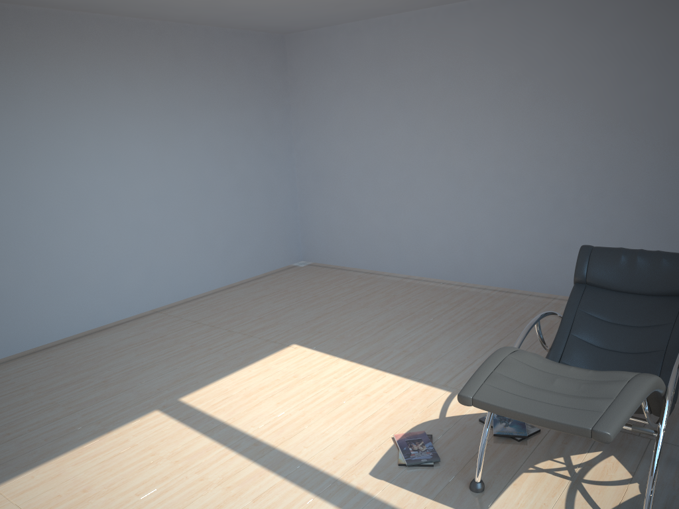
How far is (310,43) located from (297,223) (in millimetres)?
2253

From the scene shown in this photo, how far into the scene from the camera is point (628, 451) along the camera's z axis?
321 centimetres

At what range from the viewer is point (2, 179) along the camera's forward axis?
4890 mm

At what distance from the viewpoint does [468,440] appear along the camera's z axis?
135 inches

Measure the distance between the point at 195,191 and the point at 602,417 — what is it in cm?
511

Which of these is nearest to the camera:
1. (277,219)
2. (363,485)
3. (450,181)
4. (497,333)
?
(363,485)

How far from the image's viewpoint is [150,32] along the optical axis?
19.2 feet

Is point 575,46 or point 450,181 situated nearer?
point 575,46

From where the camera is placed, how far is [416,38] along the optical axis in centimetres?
622

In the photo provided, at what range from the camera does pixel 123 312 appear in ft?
19.3

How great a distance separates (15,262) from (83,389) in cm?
142

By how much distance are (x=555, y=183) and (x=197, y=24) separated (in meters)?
4.04

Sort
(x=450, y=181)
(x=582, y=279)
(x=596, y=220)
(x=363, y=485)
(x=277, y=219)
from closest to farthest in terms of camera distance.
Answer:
(x=363, y=485)
(x=582, y=279)
(x=596, y=220)
(x=450, y=181)
(x=277, y=219)

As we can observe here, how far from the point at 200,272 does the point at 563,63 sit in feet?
14.0

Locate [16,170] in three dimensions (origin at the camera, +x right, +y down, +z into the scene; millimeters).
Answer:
(-2726, -709, 4968)

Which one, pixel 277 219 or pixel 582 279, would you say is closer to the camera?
pixel 582 279

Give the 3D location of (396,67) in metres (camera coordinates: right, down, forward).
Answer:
(0.63, -2.05, 6.44)

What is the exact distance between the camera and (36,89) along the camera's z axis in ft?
16.5

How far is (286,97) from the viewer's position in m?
7.41

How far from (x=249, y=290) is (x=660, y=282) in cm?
442

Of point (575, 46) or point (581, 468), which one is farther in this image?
point (575, 46)

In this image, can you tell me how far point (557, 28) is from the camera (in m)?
5.34

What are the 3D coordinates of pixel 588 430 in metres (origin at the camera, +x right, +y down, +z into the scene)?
(0.93, 0.65, 2.19)
